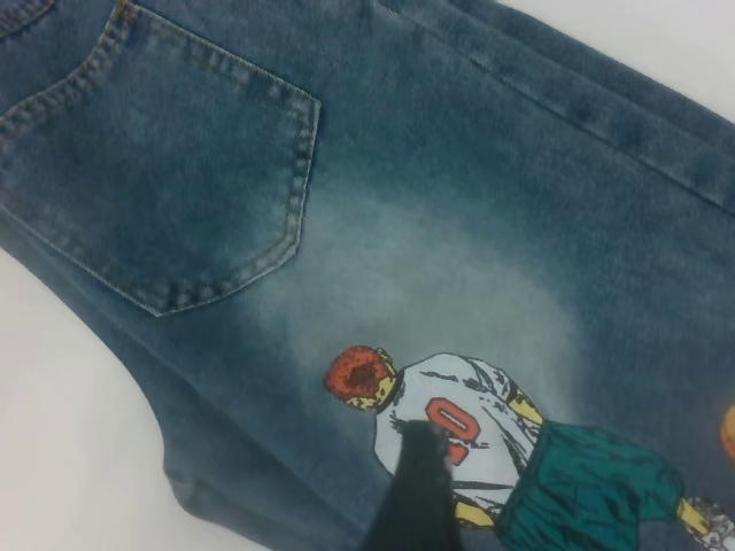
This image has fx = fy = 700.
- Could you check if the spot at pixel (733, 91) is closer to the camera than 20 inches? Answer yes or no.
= Yes.
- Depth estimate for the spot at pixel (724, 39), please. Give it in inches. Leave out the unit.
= 11.2
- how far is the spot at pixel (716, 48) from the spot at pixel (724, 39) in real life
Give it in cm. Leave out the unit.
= 0.5
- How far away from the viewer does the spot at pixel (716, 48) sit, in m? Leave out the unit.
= 0.285
